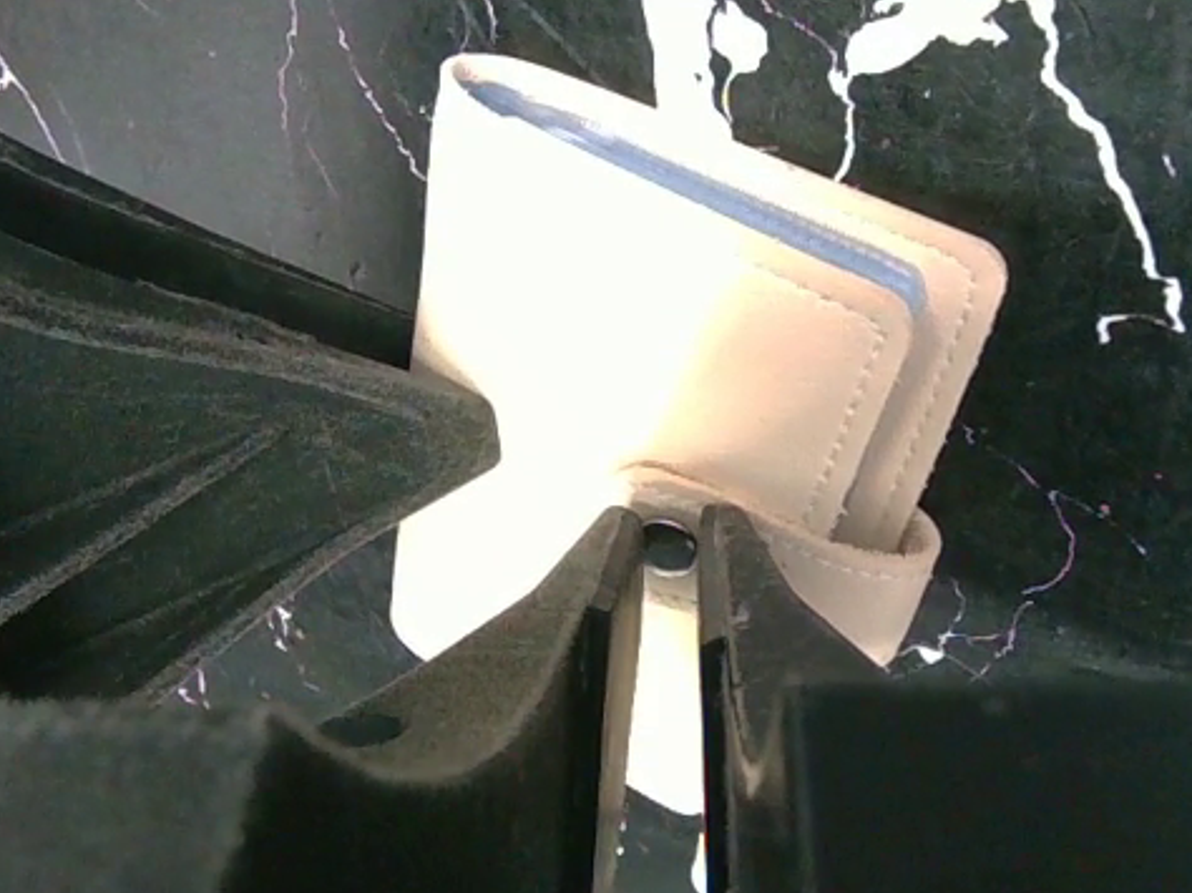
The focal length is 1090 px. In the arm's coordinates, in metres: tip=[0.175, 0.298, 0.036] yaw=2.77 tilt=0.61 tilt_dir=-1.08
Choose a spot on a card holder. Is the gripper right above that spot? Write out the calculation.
Card holder: pixel (707, 320)
Going straight down, the gripper lands at: (671, 522)
Error right in the picture ~ 0.004 m
Error up in the picture ~ 0.031 m
Picture right, in the arm's axes = (cos(yaw), sin(yaw)) = (cos(2.77), sin(2.77)) = (-0.932, 0.363)
Picture up, in the arm's axes = (-sin(yaw), cos(yaw)) = (-0.363, -0.932)
Move = error right * picture right + error up * picture up = 0.004 * (-0.932, 0.363) + 0.031 * (-0.363, -0.932) = (-0.015, -0.027) m
Target = tip + move = (0.175, 0.298) + (-0.015, -0.027) = (0.160, 0.271) m
Length of the move = sqrt((-0.015)**2 + (-0.027)**2) = 0.031 m
Lined up (within 0.02 m)? 0.031 >= 0.02, so no
